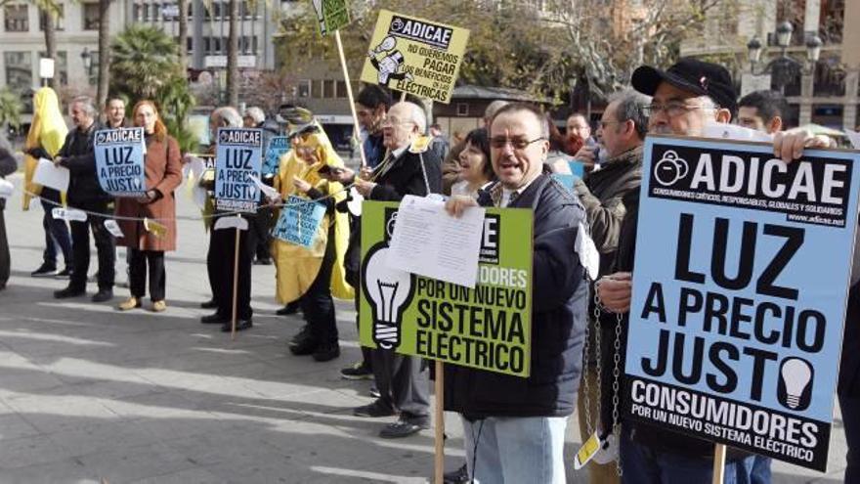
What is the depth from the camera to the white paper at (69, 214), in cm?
869.5
